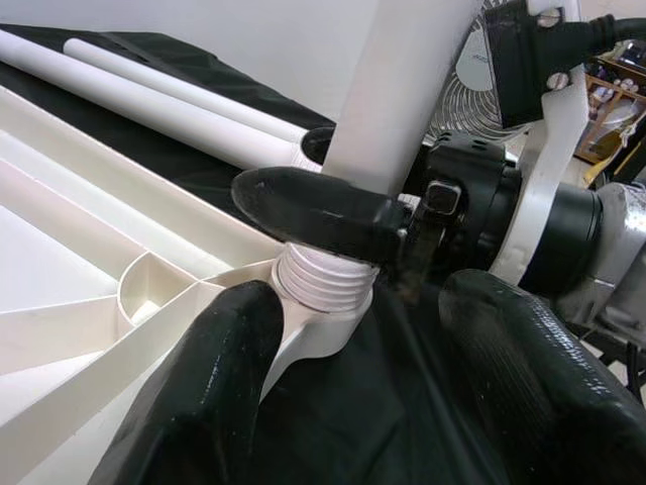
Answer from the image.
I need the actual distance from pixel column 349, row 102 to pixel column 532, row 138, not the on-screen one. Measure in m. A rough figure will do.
0.07 m
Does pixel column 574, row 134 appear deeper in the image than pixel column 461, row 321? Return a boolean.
True
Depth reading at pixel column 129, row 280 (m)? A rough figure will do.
0.19 m
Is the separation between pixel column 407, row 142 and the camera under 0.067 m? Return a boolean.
False
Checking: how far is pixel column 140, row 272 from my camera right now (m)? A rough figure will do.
0.20 m
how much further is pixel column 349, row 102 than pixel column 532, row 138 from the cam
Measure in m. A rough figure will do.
0.02 m
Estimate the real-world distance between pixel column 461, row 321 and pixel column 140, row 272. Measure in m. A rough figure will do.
0.16 m
